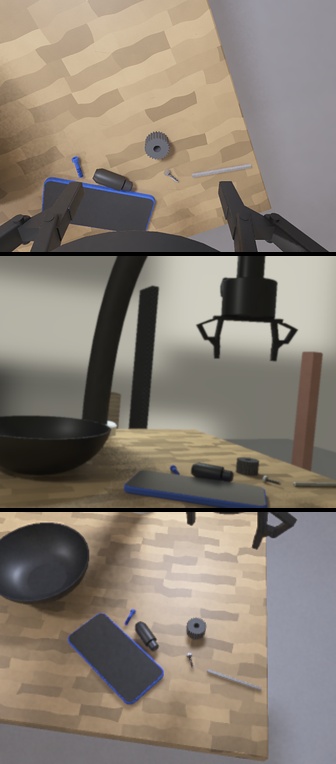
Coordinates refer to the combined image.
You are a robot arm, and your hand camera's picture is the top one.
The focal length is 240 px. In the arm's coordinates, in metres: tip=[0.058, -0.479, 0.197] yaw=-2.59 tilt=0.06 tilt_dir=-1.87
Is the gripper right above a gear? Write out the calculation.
Gear: at (157, 150)
Where the gripper would land: (153, 103)
Offset right in the picture: about 0.003 m
Offset up in the picture: about -0.060 m
Picture right, in the arm's axes = (cos(yaw), sin(yaw)) = (cos(-2.59), sin(-2.59)) = (-0.852, -0.524)
Picture up, in the arm's axes = (-sin(yaw), cos(yaw)) = (0.524, -0.852)
Move = offset right * picture right + offset up * picture up = 0.003 * (-0.852, -0.524) + (-0.060) * (0.524, -0.852) = (-0.034, 0.050) m
Target = tip + move = (0.058, -0.479) + (-0.034, 0.050) = (0.024, -0.429) m
Length of the move = sqrt((-0.034)^2 + 0.050^2) = 0.060 m
Lined up (within 0.02 m)? 0.060 >= 0.02, so no
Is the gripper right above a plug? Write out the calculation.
Plug: at (112, 180)
Where the gripper would land: (153, 103)
Offset right in the picture: about -0.057 m
Offset up in the picture: about -0.101 m
Picture right, in the arm's axes = (cos(yaw), sin(yaw)) = (cos(-2.59), sin(-2.59)) = (-0.852, -0.524)
Picture up, in the arm's axes = (-sin(yaw), cos(yaw)) = (0.524, -0.852)
Move = offset right * picture right + offset up * picture up = -0.057 * (-0.852, -0.524) + (-0.101) * (0.524, -0.852) = (-0.004, 0.116) m
Target = tip + move = (0.058, -0.479) + (-0.004, 0.116) = (0.054, -0.363) m
Length of the move = sqrt((-0.004)^2 + 0.116^2) = 0.116 m
Lined up (within 0.02 m)? 0.116 >= 0.02, so no
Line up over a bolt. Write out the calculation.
Bolt: at (167, 172)
Where the gripper would land: (153, 103)
Offset right in the picture: about 0.017 m
Offset up in the picture: about -0.100 m
Picture right, in the arm's axes = (cos(yaw), sin(yaw)) = (cos(-2.59), sin(-2.59)) = (-0.852, -0.524)
Picture up, in the arm's axes = (-sin(yaw), cos(yaw)) = (0.524, -0.852)
Move = offset right * picture right + offset up * picture up = 0.017 * (-0.852, -0.524) + (-0.100) * (0.524, -0.852) = (-0.067, 0.076) m
Target = tip + move = (0.058, -0.479) + (-0.067, 0.076) = (-0.009, -0.403) m
Length of the move = sqrt((-0.067)^2 + 0.076^2) = 0.101 m
Lined up before moving (within 0.02 m)? 0.101 >= 0.02, so no
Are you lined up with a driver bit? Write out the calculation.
Driver bit: at (221, 170)
Where the gripper would land: (153, 103)
Offset right in the picture: about 0.094 m
Offset up in the picture: about -0.101 m
Picture right, in the arm's axes = (cos(yaw), sin(yaw)) = (cos(-2.59), sin(-2.59)) = (-0.852, -0.524)
Picture up, in the arm's axes = (-sin(yaw), cos(yaw)) = (0.524, -0.852)
Move = offset right * picture right + offset up * picture up = 0.094 * (-0.852, -0.524) + (-0.101) * (0.524, -0.852) = (-0.133, 0.037) m
Target = tip + move = (0.058, -0.479) + (-0.133, 0.037) = (-0.075, -0.442) m
Length of the move = sqrt((-0.133)^2 + 0.037^2) = 0.138 m
Lined up (within 0.02 m)? 0.138 >= 0.02, so no
